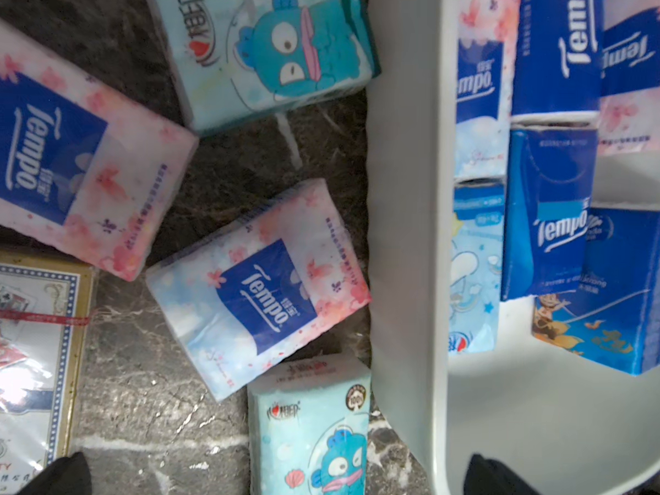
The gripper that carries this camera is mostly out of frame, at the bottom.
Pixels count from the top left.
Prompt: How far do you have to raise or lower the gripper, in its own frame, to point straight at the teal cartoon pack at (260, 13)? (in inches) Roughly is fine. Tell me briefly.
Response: Move 4 inches up.

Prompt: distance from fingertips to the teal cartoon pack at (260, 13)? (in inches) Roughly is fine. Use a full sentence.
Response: The Euclidean distance from the gripper fingertips to the teal cartoon pack at (260, 13) is 5 inches.

